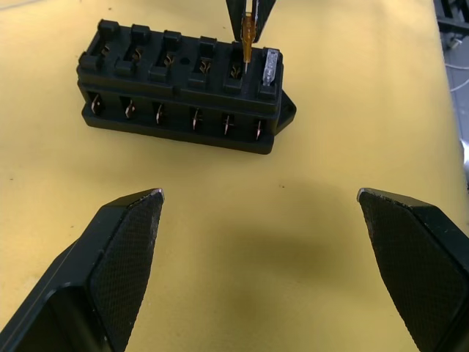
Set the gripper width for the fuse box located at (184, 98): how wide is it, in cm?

In reality, the fuse box located at (184, 98) is 4.8 centimetres wide.

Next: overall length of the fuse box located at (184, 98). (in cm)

End to end, the fuse box located at (184, 98) spans about 10.0 centimetres.

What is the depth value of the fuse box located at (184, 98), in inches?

The depth of the fuse box located at (184, 98) is 4.9 inches.

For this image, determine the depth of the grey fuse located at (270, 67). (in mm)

From the viewpoint of this photo, the grey fuse located at (270, 67) is 126 millimetres away.

